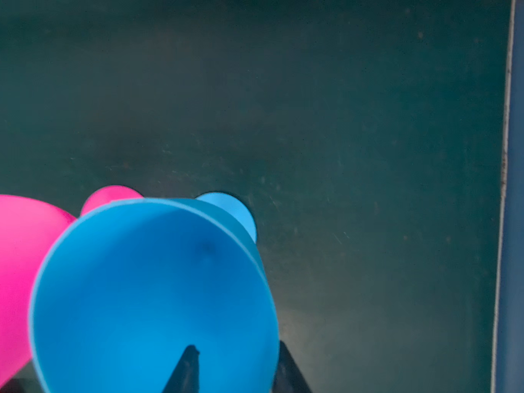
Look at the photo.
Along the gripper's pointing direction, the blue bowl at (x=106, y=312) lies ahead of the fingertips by 0.8 inches.
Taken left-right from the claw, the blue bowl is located 2.1 inches to the left.
